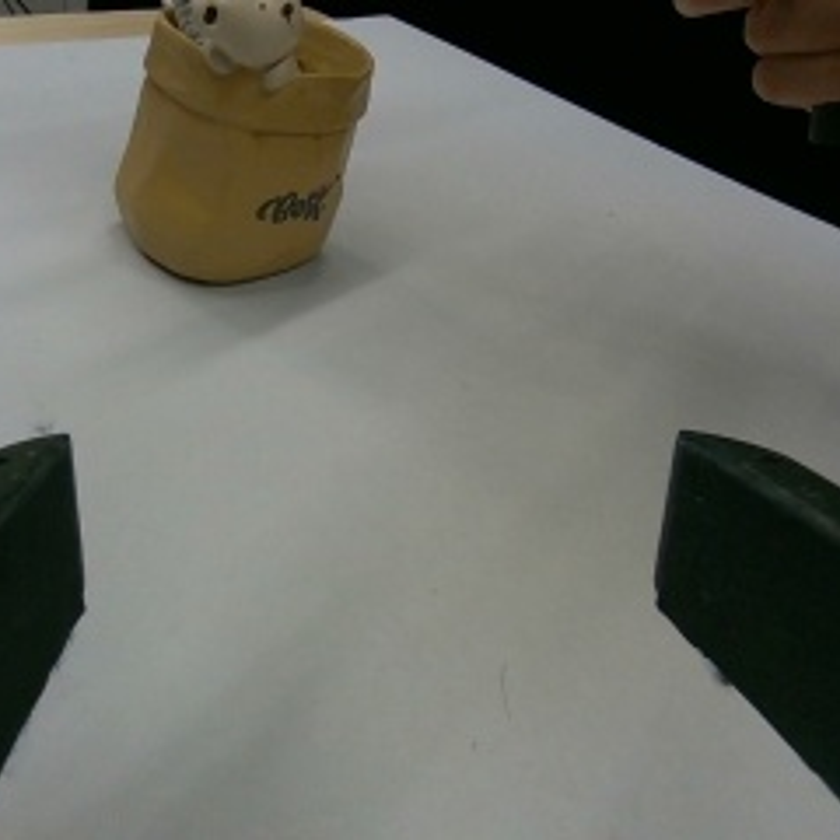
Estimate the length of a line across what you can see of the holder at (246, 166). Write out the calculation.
Physical span ~ 7.5 cm
Opposite edges: (133, 118), (344, 169)
Span in the image = sqrt((344 - 133)**2 + (169 - 118)**2) = 217 px
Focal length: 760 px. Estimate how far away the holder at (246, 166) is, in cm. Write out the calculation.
Depth = focal length * physical span / span in the image = 760 * 7.5 / 217 = 26.3 cm
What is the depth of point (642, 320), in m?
0.337
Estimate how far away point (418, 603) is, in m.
0.195
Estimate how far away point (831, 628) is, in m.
0.075
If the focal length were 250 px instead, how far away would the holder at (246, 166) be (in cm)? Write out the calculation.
Depth = focal length * physical span / span in the image = 250 * 7.5 / 217 = 8.6 cm
